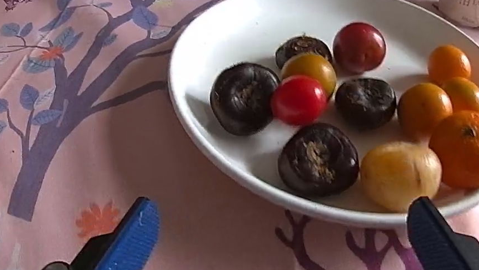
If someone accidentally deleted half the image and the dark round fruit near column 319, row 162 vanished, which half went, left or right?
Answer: right
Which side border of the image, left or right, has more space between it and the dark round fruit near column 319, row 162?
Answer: left
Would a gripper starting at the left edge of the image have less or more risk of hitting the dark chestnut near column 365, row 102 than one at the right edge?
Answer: less
